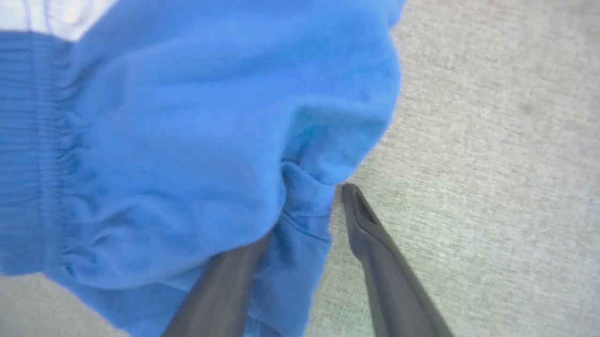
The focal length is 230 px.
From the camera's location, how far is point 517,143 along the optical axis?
92 mm

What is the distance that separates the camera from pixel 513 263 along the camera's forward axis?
3.72 inches

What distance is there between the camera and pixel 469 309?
9.7 cm

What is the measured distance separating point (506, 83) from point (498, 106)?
0.010 m

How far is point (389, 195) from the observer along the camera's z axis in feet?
0.317

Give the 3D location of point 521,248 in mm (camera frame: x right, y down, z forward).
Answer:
(92, 34, 94)

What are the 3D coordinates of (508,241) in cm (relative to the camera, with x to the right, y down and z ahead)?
(8.7, 3.1, 9.4)

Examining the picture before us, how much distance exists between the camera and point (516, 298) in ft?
0.314

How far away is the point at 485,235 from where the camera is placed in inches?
3.73

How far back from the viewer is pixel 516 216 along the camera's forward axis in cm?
9.3

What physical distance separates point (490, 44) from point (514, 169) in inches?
2.06

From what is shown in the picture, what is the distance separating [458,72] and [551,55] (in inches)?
1.59

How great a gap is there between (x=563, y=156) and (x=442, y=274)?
7.0 centimetres

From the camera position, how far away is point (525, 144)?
0.302 feet

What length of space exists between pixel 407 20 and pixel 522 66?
5.1cm

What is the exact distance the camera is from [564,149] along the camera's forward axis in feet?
0.300

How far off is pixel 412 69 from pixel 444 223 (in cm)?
6.5

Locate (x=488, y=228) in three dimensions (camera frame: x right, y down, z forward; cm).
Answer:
(7.8, 2.5, 9.4)
